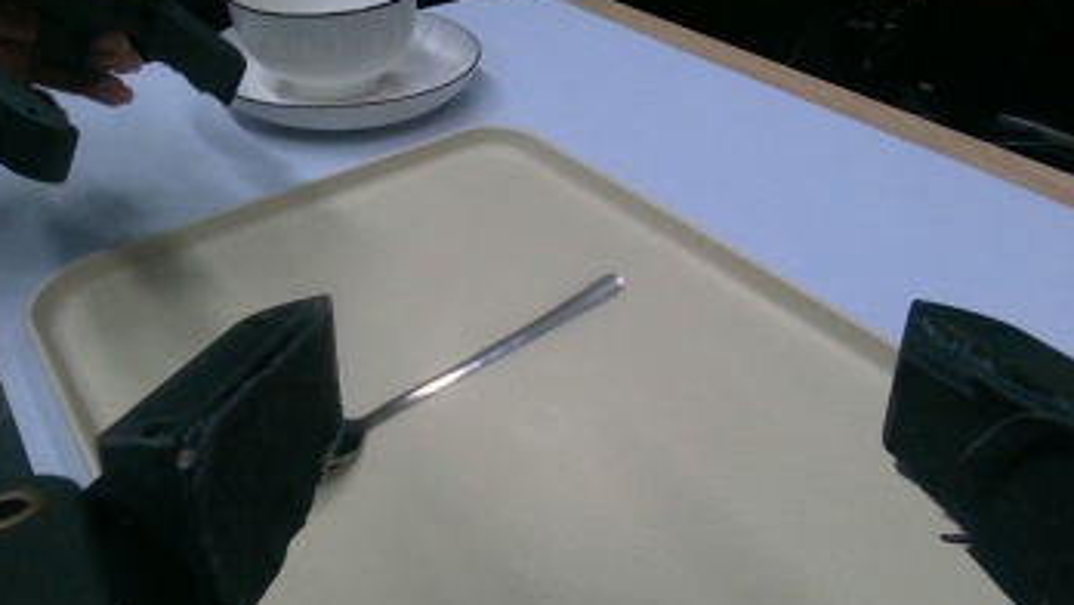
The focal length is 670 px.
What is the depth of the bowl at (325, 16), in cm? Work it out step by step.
Actual size ≈ 10.3 cm
Edge pixels: (236, 30), (412, 30)
Size in pixels = 412 - 236 = 176 px
Distance = focal length · actual size / size in pixels = 670 · 10.3 / 176 = 39.2 cm
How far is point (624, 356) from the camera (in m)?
0.28
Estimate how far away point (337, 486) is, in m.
0.23
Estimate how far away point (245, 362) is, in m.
0.07
